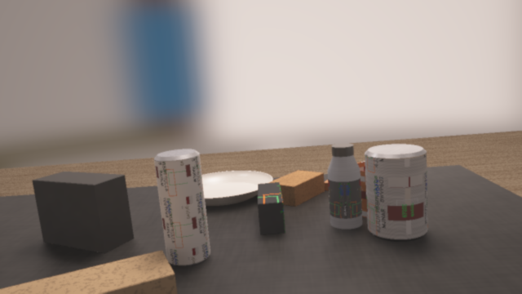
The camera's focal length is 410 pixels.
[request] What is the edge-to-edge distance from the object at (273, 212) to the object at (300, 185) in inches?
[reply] 0.6
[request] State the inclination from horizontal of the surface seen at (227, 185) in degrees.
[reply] 1
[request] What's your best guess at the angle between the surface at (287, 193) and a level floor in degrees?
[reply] 90
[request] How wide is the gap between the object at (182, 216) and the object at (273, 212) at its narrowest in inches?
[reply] 3.1
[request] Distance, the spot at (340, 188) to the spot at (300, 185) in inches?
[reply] 5.3
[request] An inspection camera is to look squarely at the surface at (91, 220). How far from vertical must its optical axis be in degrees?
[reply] 90
